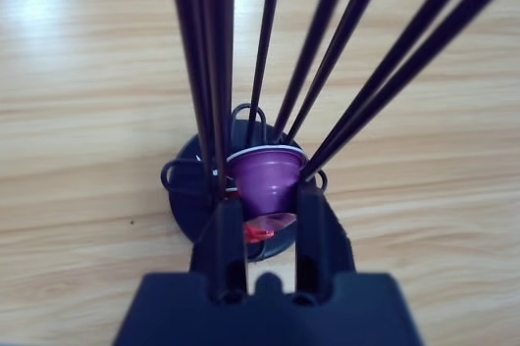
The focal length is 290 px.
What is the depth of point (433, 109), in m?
0.271
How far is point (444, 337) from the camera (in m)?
0.227
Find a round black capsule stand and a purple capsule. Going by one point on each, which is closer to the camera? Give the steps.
Round black capsule stand: at (183, 203), depth ≈ 21.5 cm
Purple capsule: at (266, 174), depth ≈ 12.1 cm
Compare the depths: 12.1 < 21.5
Closer to the camera: purple capsule
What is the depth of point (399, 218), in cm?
24.3
